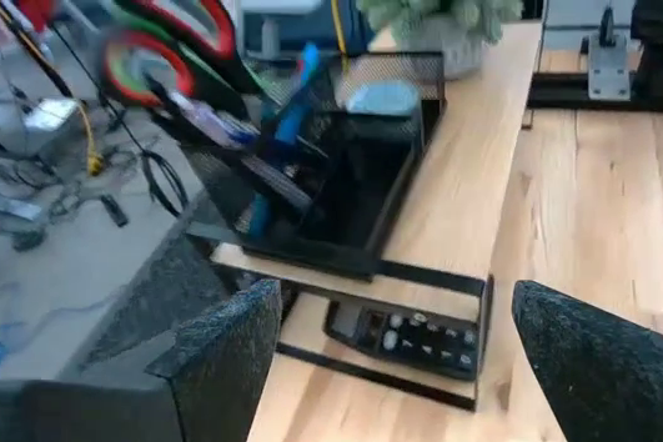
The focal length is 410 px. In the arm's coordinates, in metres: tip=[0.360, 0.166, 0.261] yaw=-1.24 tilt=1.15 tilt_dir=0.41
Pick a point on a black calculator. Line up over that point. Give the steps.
Black calculator: pixel (406, 337)
Where the gripper would land: below the image
Gap right in the image ≈ -0.016 m
Gap up in the image ≈ 0.125 m
Image right, in the arm's axes = (cos(yaw), sin(yaw)) = (cos(-1.24), sin(-1.24)) = (0.325, -0.946)
Image up, in the arm's axes = (-sin(yaw), cos(yaw)) = (0.946, 0.325)
Move = gap right × image right + gap up × image up = -0.016 × (0.325, -0.946) + 0.125 × (0.946, 0.325) = (0.113, 0.056) m
Goal = tip + move = (0.360, 0.166) + (0.113, 0.056) = (0.473, 0.222) m
Distance to move = √(0.113² + 0.056²) = 0.126 m
Lined up to begin with (within 0.02 m)? 0.126 ≥ 0.02, so no
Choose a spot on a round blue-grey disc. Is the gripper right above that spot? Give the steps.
Round blue-grey disc: pixel (380, 96)
Where the gripper would land: below the image
Gap right in the image ≈ -0.009 m
Gap up in the image ≈ 0.253 m
Image right, in the arm's axes = (cos(yaw), sin(yaw)) = (cos(-1.24), sin(-1.24)) = (0.325, -0.946)
Image up, in the arm's axes = (-sin(yaw), cos(yaw)) = (0.946, 0.325)
Move = gap right × image right + gap up × image up = -0.009 × (0.325, -0.946) + 0.253 × (0.946, 0.325) = (0.236, 0.091) m
Goal = tip + move = (0.360, 0.166) + (0.236, 0.091) = (0.596, 0.257) m
Distance to move = √(0.236² + 0.091²) = 0.253 m
Lined up (within 0.02 m)? 0.253 ≥ 0.02, so no
